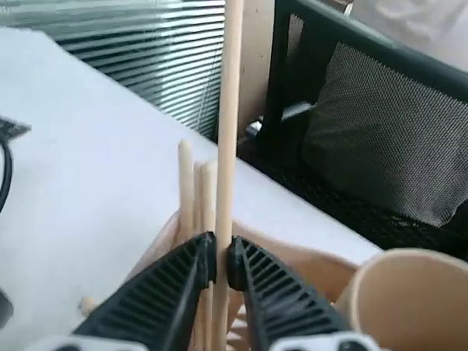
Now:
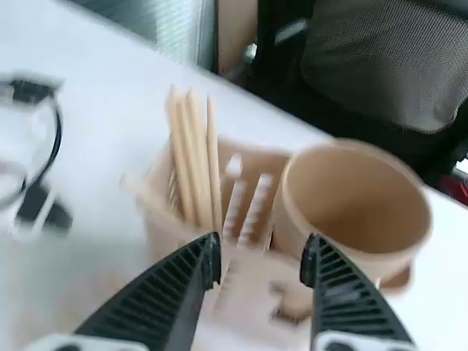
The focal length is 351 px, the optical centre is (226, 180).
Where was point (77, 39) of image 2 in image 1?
[64, 89]
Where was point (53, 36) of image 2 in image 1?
[38, 83]
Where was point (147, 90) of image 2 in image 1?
[134, 152]
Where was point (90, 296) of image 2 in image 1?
out of view
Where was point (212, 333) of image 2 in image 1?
out of view
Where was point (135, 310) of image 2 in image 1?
on the gripper
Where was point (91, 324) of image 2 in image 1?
on the gripper
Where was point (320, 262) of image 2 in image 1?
on the gripper
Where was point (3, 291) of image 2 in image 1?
out of view
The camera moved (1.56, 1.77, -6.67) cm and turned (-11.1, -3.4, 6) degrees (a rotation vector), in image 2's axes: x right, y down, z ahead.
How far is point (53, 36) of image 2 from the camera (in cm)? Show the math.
Same point in image 1: (38, 83)
Lens distortion: small
With the camera's turn undone = (38, 83) rotated by (11.1, 3.4, -6) degrees = (39, 30)
Parallax in x = 39 - 53 = -14 px
Pixels from centre = 39 - 226 = -187 px
Depth = (focal length * move right - pixels from centre * move ahead) / parallax = (351 * 1.56 - (-187) * (-6.67)) / (-14) = (547.56 - 1247.29) / (-14) = -699.73 / (-14) = 50.0 cm
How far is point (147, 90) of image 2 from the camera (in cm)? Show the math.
Same point in image 1: (134, 152)
Lens distortion: small
With the camera's turn undone = (134, 152) rotated by (11.1, 3.4, -6) degrees = (147, 92)
Parallax in y = 92 - 90 = 2 px, too small to triangulate
Estimated depth: about 46.3 cm
